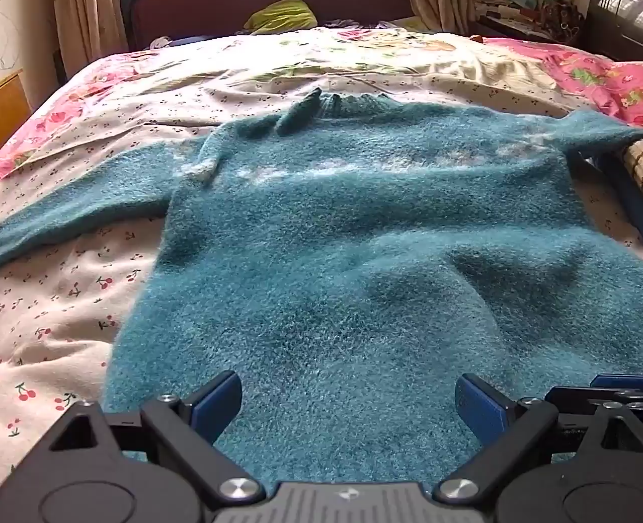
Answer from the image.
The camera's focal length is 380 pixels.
Going by depth from the camera, is the surface at <162, 259> the nearer one relative to the bed sheet seen at <44, 344>? Write 1 for yes and 0 for no.
0
How far is the fuzzy teal sweater seen at <371, 253> from me, looking through this camera? Roughly is fine.
It's about 29 centimetres away.
Which would the camera see as farther away: the surface at <350, 10> or the surface at <378, 54>?
I think the surface at <350, 10>.
